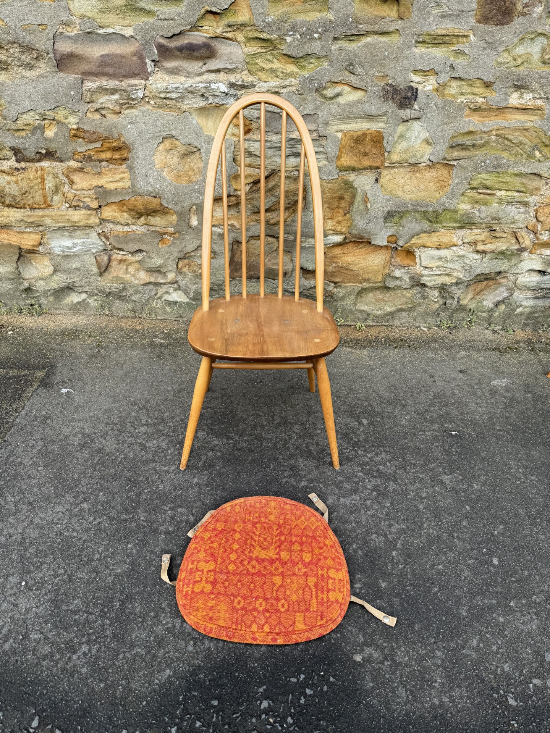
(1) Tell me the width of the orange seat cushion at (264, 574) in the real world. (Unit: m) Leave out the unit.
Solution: 0.41
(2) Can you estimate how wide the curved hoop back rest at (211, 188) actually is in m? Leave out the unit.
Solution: 0.33
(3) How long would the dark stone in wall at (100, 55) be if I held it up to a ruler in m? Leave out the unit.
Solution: 0.31
